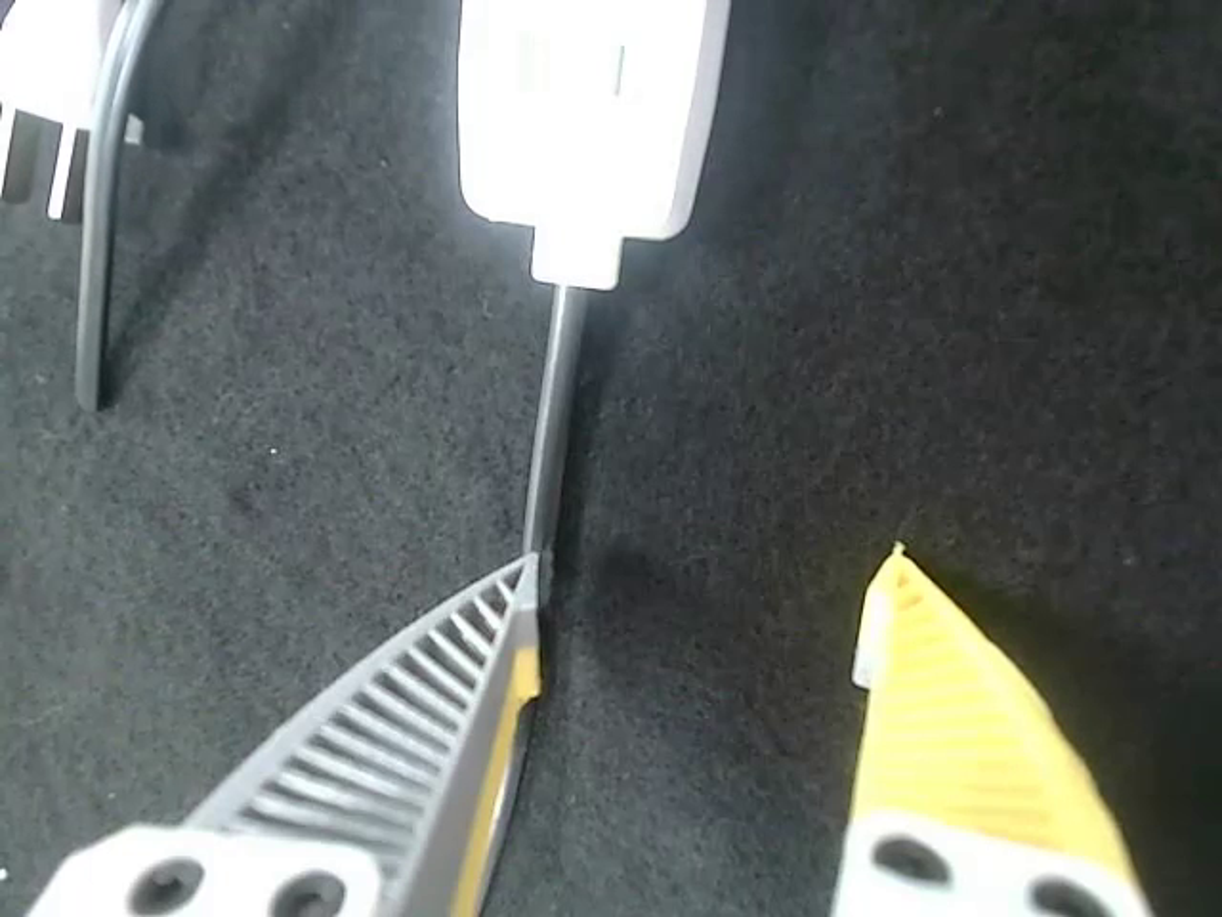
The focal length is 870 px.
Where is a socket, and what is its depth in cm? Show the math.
Pixel: (594, 98)
Opposite edges: (459, 145), (705, 145)
Span in pixels = 705 - 459 = 246 px
Physical span ≈ 3.1 cm
Distance from the camera = focal length * physical span / span in pixels = 870 * 3.1 / 246 = 11.0 cm
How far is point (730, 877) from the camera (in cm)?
13.0
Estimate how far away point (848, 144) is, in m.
0.114
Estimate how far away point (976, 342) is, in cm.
11.2
